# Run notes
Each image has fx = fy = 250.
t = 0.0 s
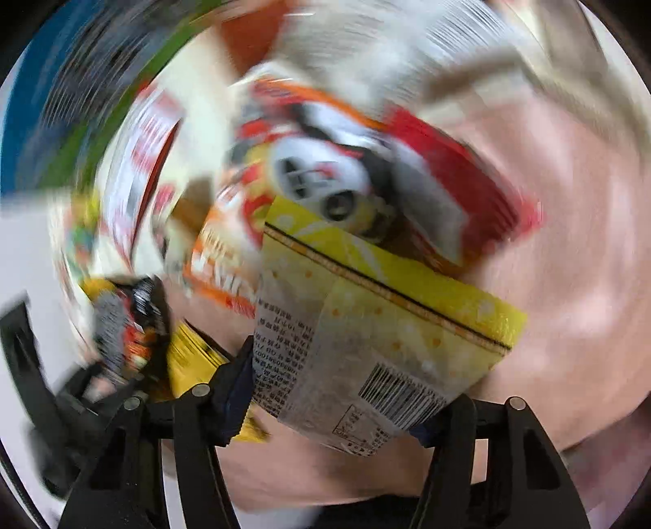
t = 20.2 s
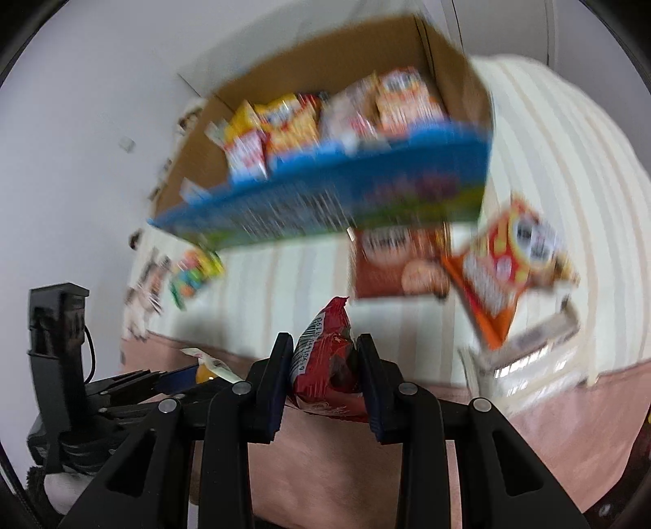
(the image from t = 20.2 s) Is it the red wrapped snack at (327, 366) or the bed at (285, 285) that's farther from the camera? The bed is deeper.
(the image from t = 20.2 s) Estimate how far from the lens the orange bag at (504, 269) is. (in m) About 0.132 m.
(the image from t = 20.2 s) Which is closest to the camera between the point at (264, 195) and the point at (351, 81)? The point at (264, 195) sits closer.
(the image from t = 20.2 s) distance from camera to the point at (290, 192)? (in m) About 0.165 m.
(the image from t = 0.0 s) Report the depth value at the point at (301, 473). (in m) The camera is 0.182 m from the point at (301, 473).
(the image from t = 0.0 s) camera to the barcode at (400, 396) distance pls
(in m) It's 0.065 m away.
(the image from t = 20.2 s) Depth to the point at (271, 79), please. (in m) Roughly 0.260 m.
